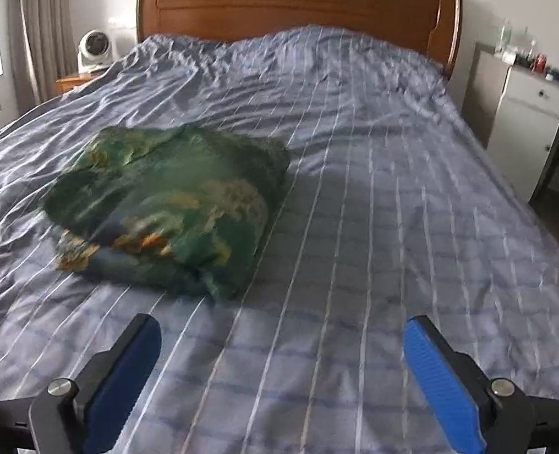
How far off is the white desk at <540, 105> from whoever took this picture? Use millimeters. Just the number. 1205
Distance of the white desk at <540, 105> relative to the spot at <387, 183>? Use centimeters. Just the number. 131.2
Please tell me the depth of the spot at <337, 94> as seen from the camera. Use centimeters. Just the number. 114.8
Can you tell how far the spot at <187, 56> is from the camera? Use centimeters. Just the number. 139.4
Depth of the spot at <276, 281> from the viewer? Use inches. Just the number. 15.6
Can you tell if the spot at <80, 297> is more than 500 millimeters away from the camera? no
